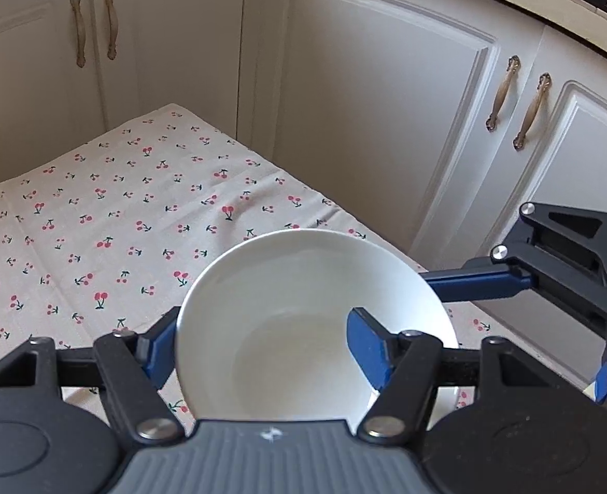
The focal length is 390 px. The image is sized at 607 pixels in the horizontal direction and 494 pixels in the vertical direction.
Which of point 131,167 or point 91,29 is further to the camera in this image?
point 91,29

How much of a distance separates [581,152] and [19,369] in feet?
2.285

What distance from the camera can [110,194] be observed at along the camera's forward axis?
38.4 cm

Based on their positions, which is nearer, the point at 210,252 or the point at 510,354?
the point at 510,354

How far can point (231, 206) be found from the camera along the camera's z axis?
1.273ft

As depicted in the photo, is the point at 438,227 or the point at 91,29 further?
the point at 438,227

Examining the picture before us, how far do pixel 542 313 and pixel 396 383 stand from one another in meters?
0.803

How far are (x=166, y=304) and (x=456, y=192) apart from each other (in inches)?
23.78

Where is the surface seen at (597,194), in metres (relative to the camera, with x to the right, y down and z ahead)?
(0.498, -0.077, 0.507)

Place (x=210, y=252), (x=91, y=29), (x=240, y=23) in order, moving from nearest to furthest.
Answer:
(x=210, y=252) < (x=91, y=29) < (x=240, y=23)

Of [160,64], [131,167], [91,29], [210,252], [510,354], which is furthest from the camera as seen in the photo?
[160,64]

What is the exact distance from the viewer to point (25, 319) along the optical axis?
0.888ft

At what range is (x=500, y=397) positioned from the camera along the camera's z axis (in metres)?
0.067

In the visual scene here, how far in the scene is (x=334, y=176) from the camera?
36.26 inches

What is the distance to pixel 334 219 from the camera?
402mm

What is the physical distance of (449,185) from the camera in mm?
720

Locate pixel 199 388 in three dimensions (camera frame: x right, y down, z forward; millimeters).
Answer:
(-36, 51, 129)

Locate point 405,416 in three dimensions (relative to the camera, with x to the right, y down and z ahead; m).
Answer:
(0.019, 0.031, 0.065)

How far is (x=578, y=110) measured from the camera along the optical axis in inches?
18.33

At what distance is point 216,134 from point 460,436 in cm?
47.9

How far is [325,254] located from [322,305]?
2.4cm

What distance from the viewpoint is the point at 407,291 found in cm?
16.0

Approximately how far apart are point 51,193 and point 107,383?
39.7 cm
